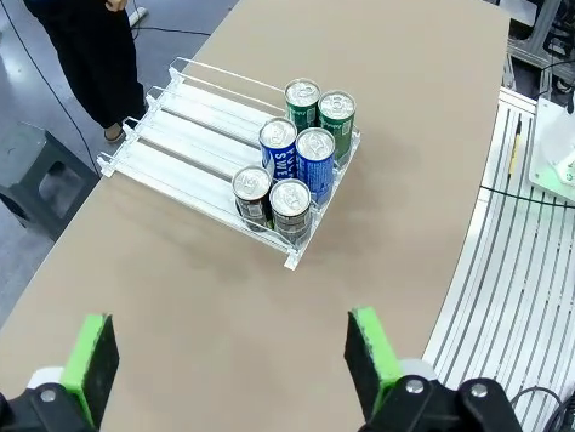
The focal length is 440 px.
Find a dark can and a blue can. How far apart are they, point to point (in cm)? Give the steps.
Dark can: pixel (277, 134), depth ≈ 57.5 cm
Blue can: pixel (316, 143), depth ≈ 55.7 cm
Offset across the image ≈ 5.1 cm
Depth offset = 57.5 − 55.7 = 1.8 cm
Straight-line distance = √(offset across the image² + depth offset²) = √(5.1² + 1.8²) = 5.4 cm
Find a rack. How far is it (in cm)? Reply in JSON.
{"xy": [197, 134], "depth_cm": 76.4}
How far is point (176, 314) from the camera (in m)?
0.619
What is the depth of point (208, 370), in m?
0.572
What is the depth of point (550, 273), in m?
0.668
